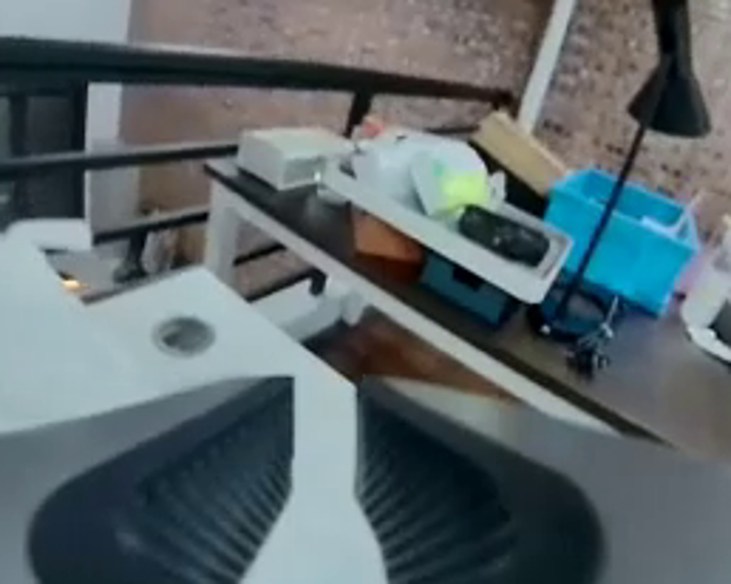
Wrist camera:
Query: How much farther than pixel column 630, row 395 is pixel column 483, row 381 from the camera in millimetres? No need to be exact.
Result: 1162 millimetres
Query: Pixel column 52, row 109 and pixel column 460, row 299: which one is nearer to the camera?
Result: pixel column 460, row 299
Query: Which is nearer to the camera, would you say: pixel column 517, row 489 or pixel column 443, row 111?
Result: pixel column 517, row 489
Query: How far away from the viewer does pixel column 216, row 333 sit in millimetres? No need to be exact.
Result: 453 millimetres
